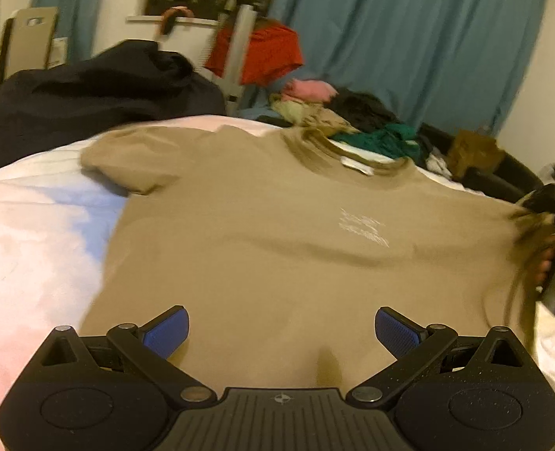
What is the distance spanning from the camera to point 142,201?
262 millimetres

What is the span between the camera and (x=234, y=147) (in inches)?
14.89

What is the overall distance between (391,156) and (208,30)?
109.5 cm

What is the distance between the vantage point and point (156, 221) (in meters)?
0.244

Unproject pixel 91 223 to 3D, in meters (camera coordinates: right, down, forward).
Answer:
(-0.173, -0.003, 0.232)

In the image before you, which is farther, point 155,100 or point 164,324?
point 155,100

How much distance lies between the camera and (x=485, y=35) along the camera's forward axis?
1.126 meters

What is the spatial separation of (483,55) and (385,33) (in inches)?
27.43

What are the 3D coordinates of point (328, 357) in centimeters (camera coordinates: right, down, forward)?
(3.4, 9.0, 18.3)

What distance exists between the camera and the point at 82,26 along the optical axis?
1037mm

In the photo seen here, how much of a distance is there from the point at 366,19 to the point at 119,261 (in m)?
1.526

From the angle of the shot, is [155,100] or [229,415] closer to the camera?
[229,415]

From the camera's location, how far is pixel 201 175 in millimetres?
315

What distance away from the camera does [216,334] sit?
0.588 ft

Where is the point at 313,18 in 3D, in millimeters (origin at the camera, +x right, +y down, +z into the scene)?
(165, -988, 1125)

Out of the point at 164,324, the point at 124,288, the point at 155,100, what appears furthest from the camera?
the point at 155,100

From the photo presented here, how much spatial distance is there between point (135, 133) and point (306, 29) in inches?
47.16

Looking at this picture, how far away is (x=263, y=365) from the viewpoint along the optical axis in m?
0.169

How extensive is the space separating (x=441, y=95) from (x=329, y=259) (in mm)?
1653

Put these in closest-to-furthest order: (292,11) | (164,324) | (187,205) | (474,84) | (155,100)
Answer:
(164,324), (187,205), (155,100), (292,11), (474,84)

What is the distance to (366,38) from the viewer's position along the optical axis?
1.205 metres

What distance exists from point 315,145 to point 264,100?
0.943 metres

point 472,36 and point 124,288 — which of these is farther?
point 472,36
